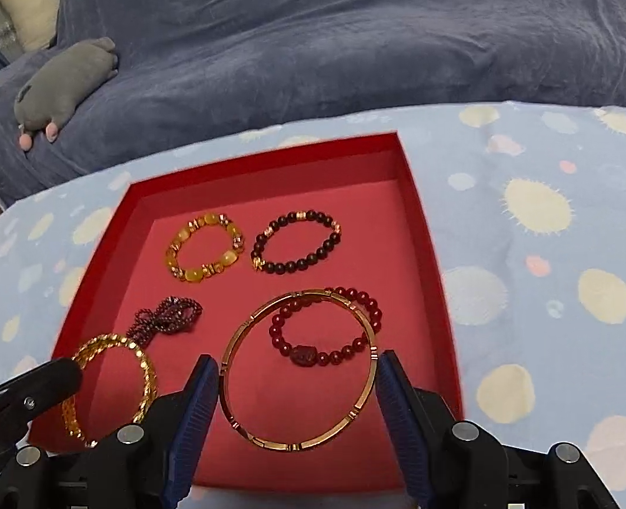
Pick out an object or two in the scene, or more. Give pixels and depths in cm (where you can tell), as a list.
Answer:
- thin gold bangle (297, 369)
- red tray (438, 290): 17.4 cm

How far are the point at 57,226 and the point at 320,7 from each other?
913mm

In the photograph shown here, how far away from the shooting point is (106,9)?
3.399 feet

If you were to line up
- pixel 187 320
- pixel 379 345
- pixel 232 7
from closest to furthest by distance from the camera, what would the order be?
pixel 379 345, pixel 187 320, pixel 232 7

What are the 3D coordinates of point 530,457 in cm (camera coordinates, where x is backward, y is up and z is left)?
(-6.7, -4.9, -5.4)

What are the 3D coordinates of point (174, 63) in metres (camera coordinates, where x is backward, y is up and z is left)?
(-0.942, 0.584, 0.411)

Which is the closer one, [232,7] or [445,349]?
[445,349]

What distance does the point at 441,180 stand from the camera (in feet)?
0.967

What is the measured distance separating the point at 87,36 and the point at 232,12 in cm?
69.3

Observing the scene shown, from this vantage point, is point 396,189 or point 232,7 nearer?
point 396,189

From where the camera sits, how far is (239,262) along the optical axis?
27.7cm

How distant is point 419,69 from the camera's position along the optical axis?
27.63 inches

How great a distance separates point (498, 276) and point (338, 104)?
25.12 inches

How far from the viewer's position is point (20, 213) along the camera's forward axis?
47.4cm

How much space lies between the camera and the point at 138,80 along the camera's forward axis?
35.95 inches

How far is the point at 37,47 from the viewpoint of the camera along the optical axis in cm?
110.8

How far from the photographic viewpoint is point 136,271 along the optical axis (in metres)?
0.296

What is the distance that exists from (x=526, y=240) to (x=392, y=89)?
60.5cm
